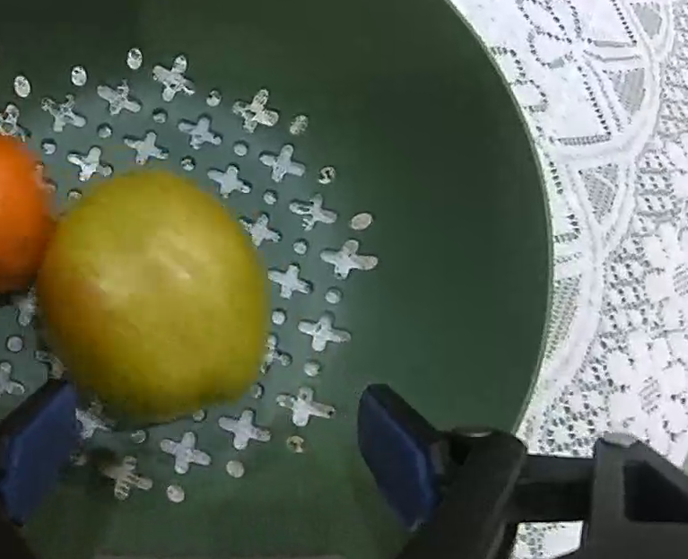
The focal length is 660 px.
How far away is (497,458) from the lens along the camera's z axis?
0.10 metres

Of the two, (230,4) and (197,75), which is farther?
(197,75)

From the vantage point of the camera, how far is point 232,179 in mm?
236

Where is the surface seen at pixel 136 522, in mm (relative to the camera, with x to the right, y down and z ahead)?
(-59, 73, 184)

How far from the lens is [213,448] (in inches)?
8.31

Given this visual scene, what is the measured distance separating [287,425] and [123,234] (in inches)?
3.71

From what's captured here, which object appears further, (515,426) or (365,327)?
(365,327)

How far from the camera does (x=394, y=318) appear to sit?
8.72 inches

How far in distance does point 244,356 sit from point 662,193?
26.3 cm

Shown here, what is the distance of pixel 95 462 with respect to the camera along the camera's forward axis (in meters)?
0.19

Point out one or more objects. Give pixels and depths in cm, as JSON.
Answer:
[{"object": "yellow-green pear", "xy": [153, 293], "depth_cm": 15.2}]

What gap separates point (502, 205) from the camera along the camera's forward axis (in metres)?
0.19

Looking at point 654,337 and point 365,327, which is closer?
point 365,327

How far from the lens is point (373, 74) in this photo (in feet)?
0.69

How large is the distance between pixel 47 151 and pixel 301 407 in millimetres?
124

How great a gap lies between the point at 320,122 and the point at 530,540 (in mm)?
181

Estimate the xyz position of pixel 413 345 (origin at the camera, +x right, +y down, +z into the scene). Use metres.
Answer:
(0.022, 0.020, 0.208)

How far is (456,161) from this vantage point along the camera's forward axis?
0.20 m
